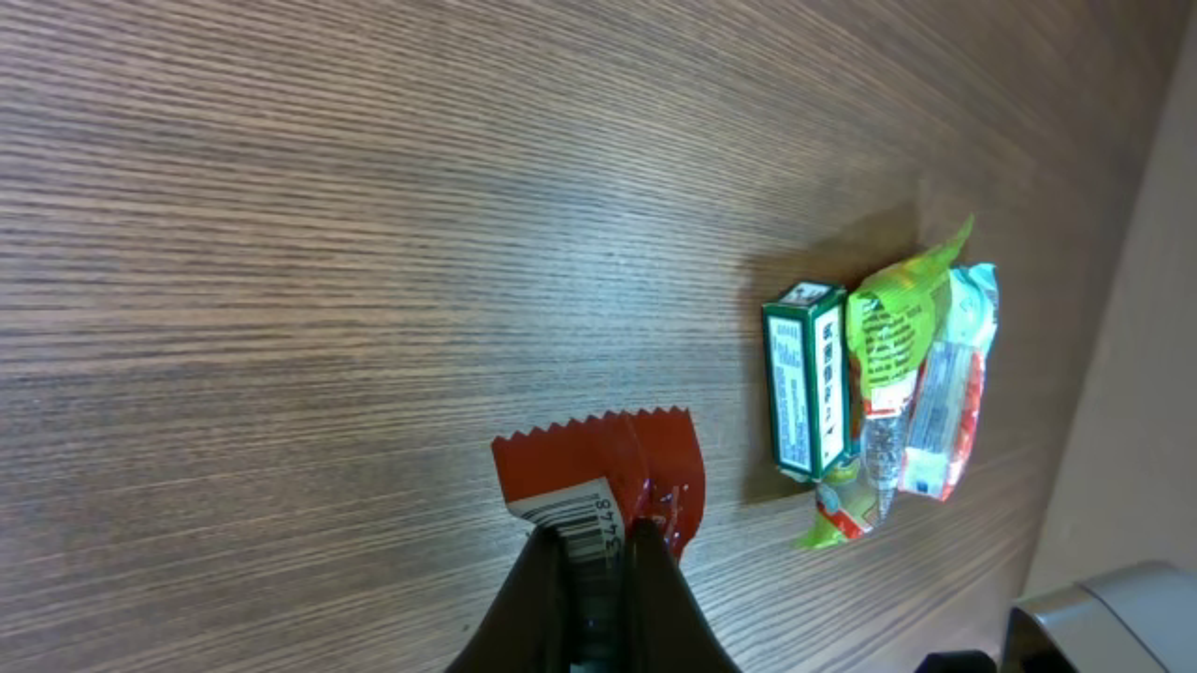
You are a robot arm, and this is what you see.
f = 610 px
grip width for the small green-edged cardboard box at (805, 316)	3.5 cm
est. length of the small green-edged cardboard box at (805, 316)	10.0 cm
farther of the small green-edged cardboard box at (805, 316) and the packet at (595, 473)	the small green-edged cardboard box
